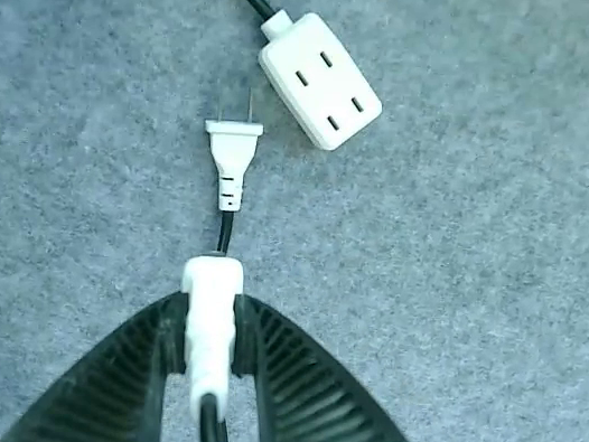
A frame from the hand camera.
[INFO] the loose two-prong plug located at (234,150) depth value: 21.4 cm
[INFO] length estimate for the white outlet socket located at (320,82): 5.7 cm
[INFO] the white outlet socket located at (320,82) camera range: 20.2 cm
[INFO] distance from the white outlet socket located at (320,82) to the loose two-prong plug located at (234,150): 4.5 cm
